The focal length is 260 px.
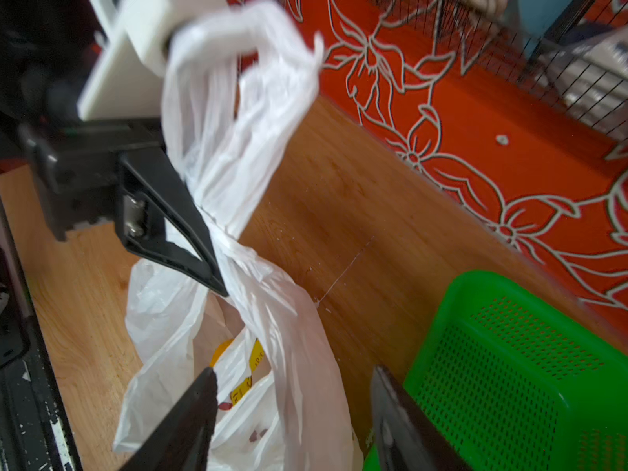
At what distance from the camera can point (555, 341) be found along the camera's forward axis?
0.384 metres

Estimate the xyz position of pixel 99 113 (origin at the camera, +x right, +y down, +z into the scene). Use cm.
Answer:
(-10.8, -5.7, 12.3)

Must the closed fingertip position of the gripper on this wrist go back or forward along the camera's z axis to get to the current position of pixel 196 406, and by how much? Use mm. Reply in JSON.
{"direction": "back", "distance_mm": 24}

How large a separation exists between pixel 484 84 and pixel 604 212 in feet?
0.848

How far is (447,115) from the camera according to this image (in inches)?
20.81

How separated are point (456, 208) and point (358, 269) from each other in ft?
0.856

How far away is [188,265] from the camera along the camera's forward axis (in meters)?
0.139

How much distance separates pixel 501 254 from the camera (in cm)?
52.4

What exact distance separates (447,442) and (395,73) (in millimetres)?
627

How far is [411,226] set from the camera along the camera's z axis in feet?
1.746

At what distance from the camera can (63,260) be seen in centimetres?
40.9

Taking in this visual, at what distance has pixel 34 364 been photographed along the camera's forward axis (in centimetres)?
33.9

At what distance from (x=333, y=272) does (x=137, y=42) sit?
405 millimetres

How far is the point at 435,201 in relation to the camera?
57.1 cm

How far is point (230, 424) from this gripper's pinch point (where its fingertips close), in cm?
12.5

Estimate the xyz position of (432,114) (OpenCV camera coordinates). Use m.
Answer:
(0.237, -0.228, 0.547)

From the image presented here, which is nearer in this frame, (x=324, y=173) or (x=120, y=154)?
(x=120, y=154)

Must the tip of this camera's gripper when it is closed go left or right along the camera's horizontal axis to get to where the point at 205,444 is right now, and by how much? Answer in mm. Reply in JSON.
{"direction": "left", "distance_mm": 25}

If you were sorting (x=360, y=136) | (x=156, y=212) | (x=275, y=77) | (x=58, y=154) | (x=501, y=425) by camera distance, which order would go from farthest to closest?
(x=360, y=136) → (x=501, y=425) → (x=156, y=212) → (x=58, y=154) → (x=275, y=77)

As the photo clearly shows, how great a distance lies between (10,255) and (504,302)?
0.775 meters

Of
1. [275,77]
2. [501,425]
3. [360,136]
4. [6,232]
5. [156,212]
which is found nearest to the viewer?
[275,77]

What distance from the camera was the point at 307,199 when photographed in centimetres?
53.2

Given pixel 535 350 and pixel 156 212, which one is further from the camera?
pixel 535 350

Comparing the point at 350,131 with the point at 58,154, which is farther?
the point at 350,131

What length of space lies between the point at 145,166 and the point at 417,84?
1.847 feet

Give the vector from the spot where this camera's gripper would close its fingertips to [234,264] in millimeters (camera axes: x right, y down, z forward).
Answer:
(-31, -36, 25)

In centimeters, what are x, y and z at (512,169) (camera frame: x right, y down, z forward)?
(35.2, -11.0, 49.6)
